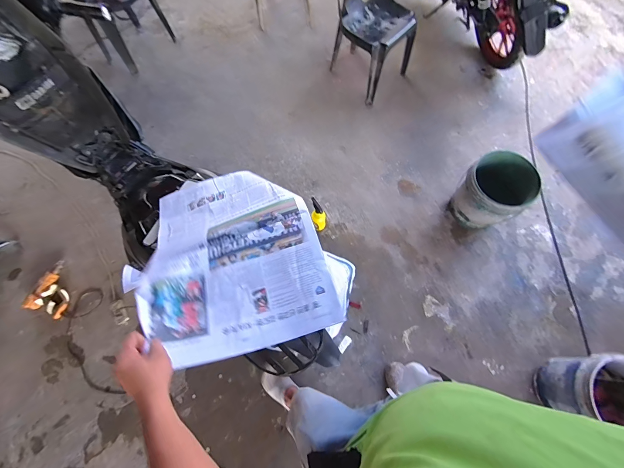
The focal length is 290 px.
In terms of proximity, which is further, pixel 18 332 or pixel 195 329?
pixel 18 332

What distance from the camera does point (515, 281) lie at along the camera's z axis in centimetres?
153.6

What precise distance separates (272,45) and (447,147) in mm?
1491

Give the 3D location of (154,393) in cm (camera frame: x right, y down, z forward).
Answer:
(-23.7, 24.1, 43.5)

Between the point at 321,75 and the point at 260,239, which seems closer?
the point at 260,239

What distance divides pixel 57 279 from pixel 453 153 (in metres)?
2.433

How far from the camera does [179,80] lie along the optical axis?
2.166m

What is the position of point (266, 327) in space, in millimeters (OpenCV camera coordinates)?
(-91, 185, 568)

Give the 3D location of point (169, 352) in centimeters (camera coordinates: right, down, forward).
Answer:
(-26.3, 21.8, 52.9)

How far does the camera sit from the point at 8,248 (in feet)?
5.578

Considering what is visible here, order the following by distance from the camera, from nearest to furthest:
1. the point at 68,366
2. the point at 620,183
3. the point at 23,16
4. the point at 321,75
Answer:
the point at 620,183
the point at 23,16
the point at 68,366
the point at 321,75

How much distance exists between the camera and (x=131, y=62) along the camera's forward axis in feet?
7.215

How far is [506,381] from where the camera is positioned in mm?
1359

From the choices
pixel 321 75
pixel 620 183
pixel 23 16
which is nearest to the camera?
pixel 620 183

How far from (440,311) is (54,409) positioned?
6.380 ft

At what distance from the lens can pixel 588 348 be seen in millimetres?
1436

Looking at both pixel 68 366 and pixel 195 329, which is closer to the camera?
pixel 195 329

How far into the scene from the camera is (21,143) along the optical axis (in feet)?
2.725

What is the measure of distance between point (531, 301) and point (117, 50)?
3167 mm

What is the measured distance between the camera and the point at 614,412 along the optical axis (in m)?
1.172

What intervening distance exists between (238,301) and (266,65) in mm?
2081

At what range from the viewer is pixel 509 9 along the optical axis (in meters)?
1.815

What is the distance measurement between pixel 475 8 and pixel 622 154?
2.149 metres
